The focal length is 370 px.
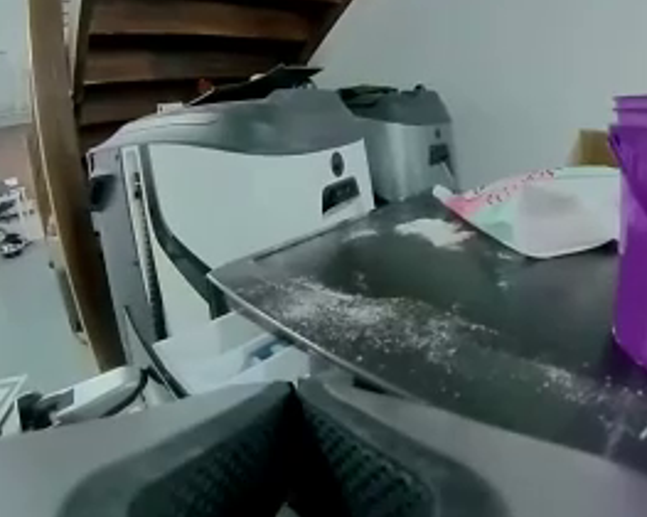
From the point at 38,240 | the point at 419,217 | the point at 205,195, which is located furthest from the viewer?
the point at 38,240

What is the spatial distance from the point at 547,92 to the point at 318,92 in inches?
36.00

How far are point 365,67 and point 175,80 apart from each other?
0.891m

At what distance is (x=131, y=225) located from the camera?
0.769 meters

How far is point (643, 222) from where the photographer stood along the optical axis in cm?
18.5

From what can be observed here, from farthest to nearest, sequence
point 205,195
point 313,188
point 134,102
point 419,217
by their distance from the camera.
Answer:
point 134,102
point 313,188
point 205,195
point 419,217

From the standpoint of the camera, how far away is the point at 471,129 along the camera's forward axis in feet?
4.422

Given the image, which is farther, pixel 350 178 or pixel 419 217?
pixel 350 178

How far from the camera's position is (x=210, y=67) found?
1.552 meters

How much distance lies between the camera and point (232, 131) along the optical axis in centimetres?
60.8

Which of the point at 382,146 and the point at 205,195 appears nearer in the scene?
the point at 205,195

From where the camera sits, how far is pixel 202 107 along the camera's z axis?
0.669 meters

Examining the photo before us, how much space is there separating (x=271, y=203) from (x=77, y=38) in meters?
1.083

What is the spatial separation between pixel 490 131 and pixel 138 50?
1483mm

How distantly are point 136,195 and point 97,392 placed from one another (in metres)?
0.570

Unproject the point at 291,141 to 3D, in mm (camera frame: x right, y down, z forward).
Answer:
(-60, -220, 672)

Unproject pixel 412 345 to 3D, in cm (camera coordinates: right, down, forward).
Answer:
(6.4, 6.3, 26.5)

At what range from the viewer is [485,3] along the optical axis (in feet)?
3.688

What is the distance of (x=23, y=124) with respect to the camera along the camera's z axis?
4117 mm

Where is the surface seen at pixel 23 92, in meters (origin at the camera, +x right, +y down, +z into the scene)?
(-4.093, -2.147, 3.816)

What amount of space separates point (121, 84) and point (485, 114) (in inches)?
60.91

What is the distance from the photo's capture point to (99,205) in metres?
0.852

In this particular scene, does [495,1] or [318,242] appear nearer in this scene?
[318,242]
